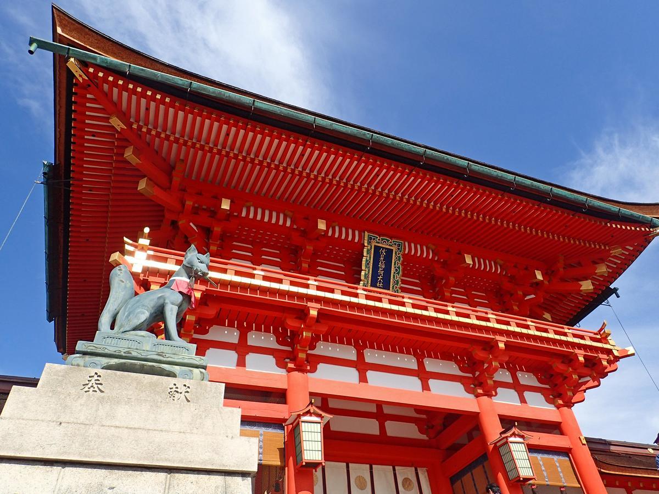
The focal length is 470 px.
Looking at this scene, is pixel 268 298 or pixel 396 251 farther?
pixel 396 251

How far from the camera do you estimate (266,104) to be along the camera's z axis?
9.33 m

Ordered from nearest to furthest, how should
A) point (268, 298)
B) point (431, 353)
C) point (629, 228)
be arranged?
point (268, 298) → point (431, 353) → point (629, 228)

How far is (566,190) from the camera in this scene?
1190 cm

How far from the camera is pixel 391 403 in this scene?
9.29 metres

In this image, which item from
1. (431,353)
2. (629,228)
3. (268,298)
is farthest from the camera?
(629,228)

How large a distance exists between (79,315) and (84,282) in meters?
1.52

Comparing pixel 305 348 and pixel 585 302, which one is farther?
pixel 585 302

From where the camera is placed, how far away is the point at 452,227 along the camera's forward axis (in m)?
11.9

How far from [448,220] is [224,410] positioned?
26.9 feet

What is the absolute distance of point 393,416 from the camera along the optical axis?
1165 centimetres

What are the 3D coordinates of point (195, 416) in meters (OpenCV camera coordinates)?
(-1.37, 1.74, 4.80)

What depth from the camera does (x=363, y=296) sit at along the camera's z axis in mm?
9516

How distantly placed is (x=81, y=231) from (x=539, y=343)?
1043cm

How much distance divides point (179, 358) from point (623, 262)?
42.5ft

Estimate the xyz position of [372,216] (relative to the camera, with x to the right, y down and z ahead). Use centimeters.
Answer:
(106, -75, 1153)

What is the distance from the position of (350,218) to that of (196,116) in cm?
431

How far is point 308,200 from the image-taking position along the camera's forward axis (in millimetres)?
10969

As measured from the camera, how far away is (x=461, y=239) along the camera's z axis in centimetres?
1219

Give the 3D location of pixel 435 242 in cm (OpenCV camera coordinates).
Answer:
(270, -11, 1202)

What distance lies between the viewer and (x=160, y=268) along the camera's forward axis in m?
8.20

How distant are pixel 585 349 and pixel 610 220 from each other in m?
3.56

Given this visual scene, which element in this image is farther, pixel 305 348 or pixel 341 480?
pixel 341 480
